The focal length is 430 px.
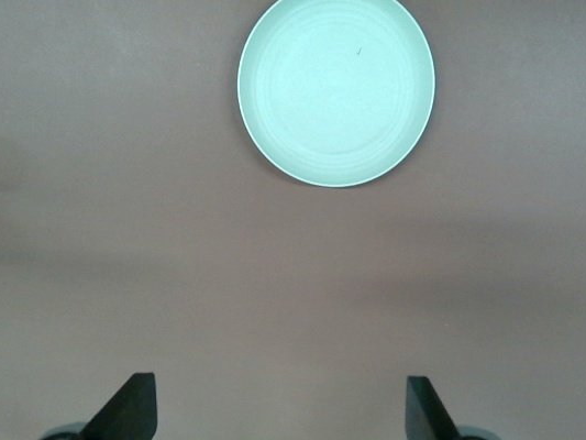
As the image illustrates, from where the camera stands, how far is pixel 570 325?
1.842ft

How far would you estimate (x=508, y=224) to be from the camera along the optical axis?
1.755 feet

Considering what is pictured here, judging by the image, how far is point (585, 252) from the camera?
537mm

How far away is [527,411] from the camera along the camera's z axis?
1.960 ft

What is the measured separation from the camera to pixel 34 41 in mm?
513

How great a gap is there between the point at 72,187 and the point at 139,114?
130 mm

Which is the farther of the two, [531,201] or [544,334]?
[544,334]

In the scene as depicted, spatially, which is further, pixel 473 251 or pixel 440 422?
pixel 473 251

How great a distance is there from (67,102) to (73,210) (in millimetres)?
134

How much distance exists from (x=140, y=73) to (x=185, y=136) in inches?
3.50

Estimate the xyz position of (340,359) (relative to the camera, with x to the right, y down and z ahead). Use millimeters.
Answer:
(67, 196, 593)

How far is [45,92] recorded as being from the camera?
0.53 m

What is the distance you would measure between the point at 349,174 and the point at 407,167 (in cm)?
7.4

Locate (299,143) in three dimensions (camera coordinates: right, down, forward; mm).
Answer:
(9, -93, 520)

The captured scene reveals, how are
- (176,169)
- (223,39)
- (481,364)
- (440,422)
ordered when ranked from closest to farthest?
1. (440,422)
2. (223,39)
3. (176,169)
4. (481,364)

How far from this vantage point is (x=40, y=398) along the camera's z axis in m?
0.63

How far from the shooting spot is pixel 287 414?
620 millimetres

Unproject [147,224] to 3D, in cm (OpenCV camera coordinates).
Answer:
(-18.8, 0.7, 56.0)

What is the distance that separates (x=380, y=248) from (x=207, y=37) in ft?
1.09

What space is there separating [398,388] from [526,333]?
0.636 ft

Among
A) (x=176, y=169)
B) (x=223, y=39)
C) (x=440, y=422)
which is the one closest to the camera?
(x=440, y=422)

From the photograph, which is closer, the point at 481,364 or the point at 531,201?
the point at 531,201

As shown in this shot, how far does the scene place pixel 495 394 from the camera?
1.947ft
